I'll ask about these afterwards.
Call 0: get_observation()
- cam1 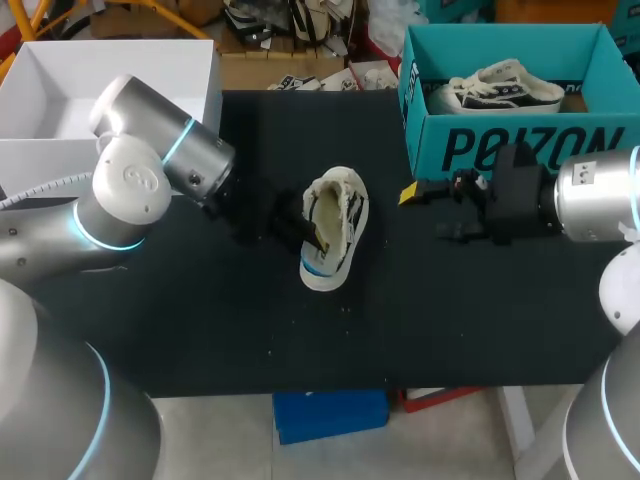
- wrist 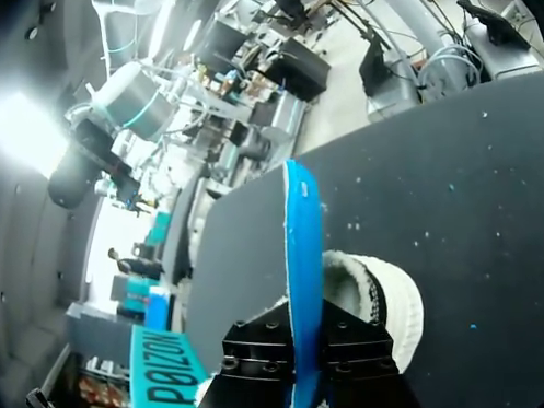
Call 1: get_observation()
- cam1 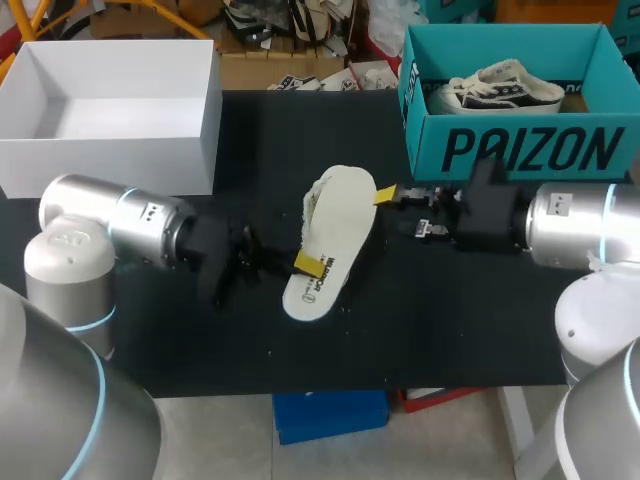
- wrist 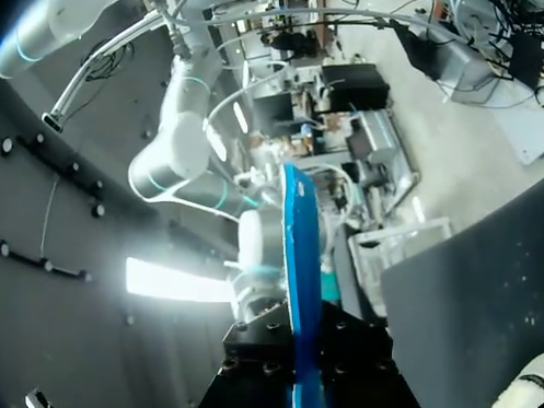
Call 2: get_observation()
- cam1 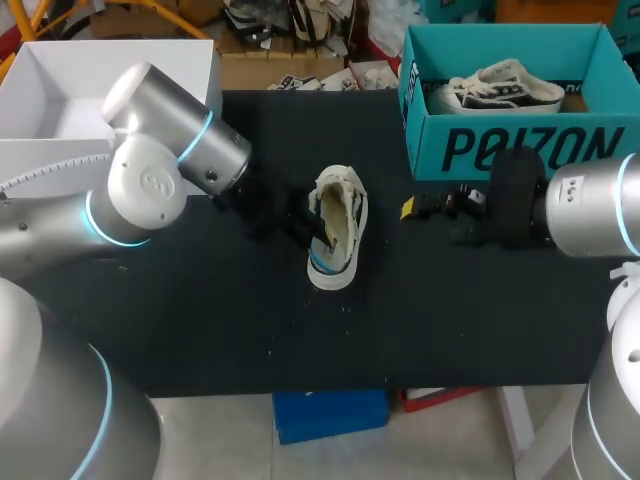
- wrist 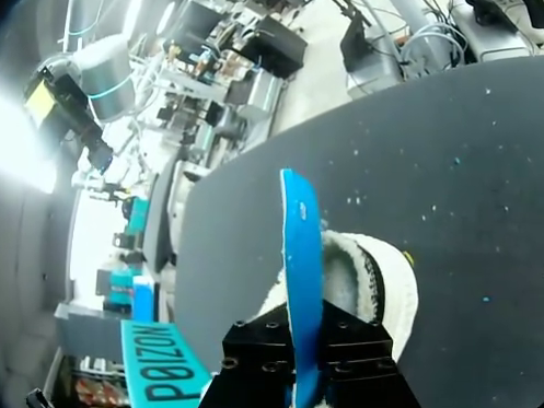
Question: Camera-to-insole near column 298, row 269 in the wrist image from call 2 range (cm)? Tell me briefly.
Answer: About 9.0 cm from the camera.

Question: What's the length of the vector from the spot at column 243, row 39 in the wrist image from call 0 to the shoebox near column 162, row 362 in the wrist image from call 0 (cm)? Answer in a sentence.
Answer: They're about 231.2 cm apart.

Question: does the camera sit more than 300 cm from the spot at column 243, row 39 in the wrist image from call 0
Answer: No

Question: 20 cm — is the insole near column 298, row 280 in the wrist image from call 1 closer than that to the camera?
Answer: Yes

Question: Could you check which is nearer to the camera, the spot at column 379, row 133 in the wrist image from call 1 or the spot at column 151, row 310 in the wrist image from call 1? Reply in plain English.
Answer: The spot at column 379, row 133 in the wrist image from call 1, it seems.

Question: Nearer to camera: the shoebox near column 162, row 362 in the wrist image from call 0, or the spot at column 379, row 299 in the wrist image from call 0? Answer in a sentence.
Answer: The closer one is the spot at column 379, row 299 in the wrist image from call 0.

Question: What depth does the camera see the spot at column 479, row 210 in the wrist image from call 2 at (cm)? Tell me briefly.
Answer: 9.4 cm.

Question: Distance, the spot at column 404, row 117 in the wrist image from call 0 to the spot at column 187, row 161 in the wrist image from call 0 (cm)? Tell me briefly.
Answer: About 423.0 cm, straight-line.

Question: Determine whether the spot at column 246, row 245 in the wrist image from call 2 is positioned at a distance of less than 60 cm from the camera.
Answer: Yes

